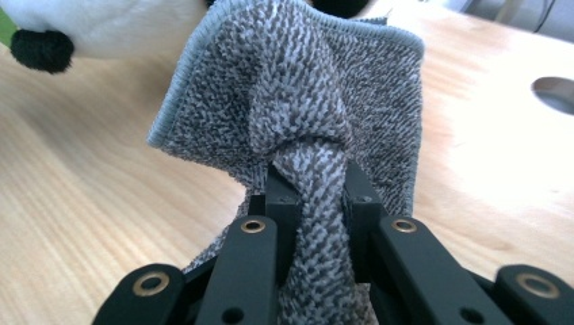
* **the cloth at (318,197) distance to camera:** 0.077m
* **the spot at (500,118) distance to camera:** 0.226m
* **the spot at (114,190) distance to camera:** 0.200m
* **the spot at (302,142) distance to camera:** 0.083m
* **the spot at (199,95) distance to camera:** 0.085m
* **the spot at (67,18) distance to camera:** 0.155m
